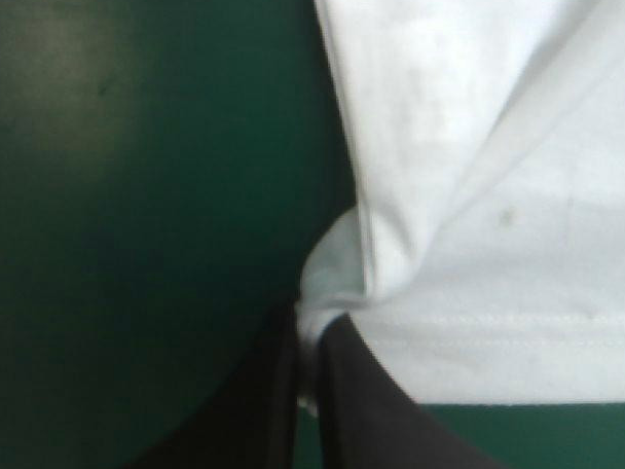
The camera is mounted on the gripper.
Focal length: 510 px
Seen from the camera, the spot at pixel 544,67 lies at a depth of 9.6cm.
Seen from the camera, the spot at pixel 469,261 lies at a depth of 11.2cm.
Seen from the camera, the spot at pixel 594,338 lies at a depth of 12.2cm.
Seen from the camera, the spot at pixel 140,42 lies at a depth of 9.1cm.
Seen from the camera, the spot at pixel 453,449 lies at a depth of 6.6cm.
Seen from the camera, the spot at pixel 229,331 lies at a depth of 12.3cm.
